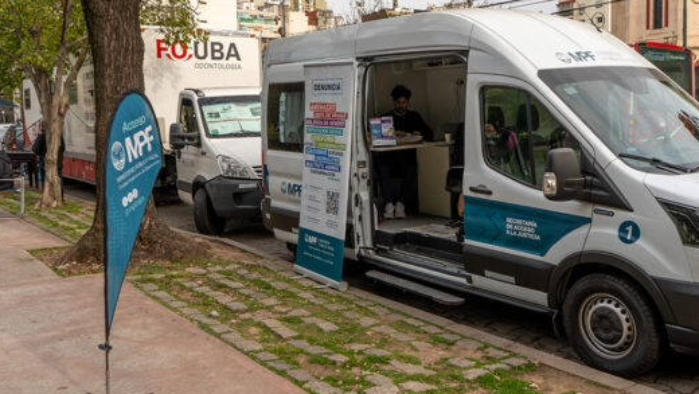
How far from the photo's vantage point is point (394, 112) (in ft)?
27.6

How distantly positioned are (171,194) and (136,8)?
6.92 metres

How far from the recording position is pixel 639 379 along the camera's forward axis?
5047mm

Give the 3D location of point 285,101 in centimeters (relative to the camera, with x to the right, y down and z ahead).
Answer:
(-74, -110, 855)

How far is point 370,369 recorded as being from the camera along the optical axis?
5131 millimetres

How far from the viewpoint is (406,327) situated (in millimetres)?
6136

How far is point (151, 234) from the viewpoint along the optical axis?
343 inches

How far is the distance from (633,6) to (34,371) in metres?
36.7

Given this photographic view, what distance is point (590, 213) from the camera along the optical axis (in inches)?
200

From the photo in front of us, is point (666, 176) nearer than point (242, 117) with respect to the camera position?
Yes

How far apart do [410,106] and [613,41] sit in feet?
9.68

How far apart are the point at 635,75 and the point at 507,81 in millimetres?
1026

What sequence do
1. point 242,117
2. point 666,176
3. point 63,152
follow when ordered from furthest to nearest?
1. point 63,152
2. point 242,117
3. point 666,176

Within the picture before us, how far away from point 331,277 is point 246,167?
3.59m

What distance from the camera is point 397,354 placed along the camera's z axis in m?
5.43

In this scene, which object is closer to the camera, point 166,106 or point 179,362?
point 179,362

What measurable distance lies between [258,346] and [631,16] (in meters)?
35.6

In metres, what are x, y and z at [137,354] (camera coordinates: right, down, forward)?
(-1.54, 1.15, 5.46)

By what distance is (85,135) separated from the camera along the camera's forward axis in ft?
53.4

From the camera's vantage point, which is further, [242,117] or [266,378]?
[242,117]

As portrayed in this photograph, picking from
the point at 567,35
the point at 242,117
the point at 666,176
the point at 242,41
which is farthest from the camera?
the point at 242,41

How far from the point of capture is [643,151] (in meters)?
5.14

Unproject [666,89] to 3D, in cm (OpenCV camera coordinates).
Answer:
(256, -87, 589)
